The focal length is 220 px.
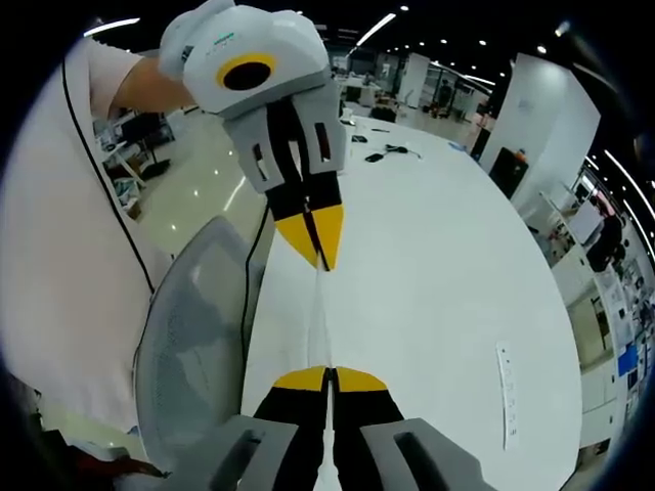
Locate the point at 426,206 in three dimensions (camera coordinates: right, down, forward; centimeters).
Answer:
(34.3, -20.2, 68.7)

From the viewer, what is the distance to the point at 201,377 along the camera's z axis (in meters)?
0.269

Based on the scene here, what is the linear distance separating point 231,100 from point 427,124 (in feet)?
18.460

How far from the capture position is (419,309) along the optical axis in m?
0.445

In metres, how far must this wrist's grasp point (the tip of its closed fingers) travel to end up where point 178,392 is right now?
0.278

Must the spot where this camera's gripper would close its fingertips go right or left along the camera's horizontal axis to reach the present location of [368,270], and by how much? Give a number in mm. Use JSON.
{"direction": "right", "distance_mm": 82}

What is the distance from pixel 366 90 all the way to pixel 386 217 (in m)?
5.052

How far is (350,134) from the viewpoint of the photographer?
1.035 m

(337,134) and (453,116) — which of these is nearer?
(337,134)

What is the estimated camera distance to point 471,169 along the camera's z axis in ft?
3.441

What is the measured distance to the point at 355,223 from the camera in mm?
587

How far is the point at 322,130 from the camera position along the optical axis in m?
0.112

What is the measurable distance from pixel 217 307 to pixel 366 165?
2.481ft

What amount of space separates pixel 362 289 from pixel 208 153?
3.244 metres

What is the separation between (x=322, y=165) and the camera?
0.407 ft

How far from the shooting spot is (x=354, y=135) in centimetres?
102.7

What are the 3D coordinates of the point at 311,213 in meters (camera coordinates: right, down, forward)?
(-0.011, -0.033, 0.140)

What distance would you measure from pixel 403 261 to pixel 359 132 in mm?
938

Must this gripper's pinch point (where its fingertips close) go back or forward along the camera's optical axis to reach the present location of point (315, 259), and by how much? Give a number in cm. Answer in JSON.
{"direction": "forward", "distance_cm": 2.7}

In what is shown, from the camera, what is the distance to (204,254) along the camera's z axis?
347 millimetres

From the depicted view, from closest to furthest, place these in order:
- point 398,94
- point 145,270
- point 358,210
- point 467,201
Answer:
point 145,270 < point 358,210 < point 467,201 < point 398,94

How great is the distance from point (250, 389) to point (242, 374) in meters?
0.043

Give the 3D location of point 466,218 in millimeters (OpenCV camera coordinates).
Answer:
(521, -171, 689)

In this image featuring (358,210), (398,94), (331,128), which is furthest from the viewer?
(398,94)

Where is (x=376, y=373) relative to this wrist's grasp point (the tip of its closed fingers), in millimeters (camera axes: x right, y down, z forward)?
(76, 149, 229)
